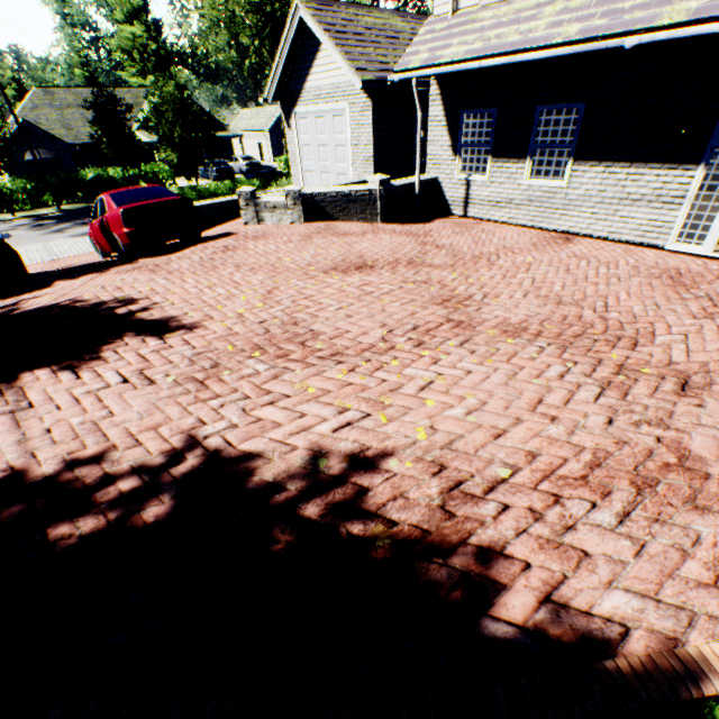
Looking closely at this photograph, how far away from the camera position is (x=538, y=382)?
3.86 meters

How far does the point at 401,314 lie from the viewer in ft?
17.1

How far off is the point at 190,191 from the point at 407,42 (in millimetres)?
10788

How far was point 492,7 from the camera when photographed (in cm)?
784

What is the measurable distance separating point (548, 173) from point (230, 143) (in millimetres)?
41793

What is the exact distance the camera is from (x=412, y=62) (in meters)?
8.64

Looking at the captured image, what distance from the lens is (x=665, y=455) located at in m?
3.01

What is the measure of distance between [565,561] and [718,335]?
4373 mm

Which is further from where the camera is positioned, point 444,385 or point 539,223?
point 539,223

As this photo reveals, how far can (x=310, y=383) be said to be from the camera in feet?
12.7

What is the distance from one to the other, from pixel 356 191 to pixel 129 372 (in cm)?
737

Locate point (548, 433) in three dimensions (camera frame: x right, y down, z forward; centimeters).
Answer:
(170, 66, 323)

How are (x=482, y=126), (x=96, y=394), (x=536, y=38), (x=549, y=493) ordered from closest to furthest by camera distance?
(x=549, y=493) → (x=96, y=394) → (x=536, y=38) → (x=482, y=126)

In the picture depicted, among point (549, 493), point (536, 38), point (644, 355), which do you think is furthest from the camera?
point (536, 38)

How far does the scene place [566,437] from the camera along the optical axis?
319 centimetres

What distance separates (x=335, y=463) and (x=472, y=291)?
13.5ft

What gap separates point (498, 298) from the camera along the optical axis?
5699mm

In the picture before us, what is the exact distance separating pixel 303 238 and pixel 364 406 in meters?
6.14

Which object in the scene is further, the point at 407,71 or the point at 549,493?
the point at 407,71

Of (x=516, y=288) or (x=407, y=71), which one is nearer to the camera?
(x=516, y=288)

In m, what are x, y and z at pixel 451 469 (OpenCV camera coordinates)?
(0.74, 0.89, 2.92)

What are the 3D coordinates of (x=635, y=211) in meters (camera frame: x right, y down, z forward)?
(5.79, -3.10, 7.54)

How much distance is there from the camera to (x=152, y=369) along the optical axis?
4234mm
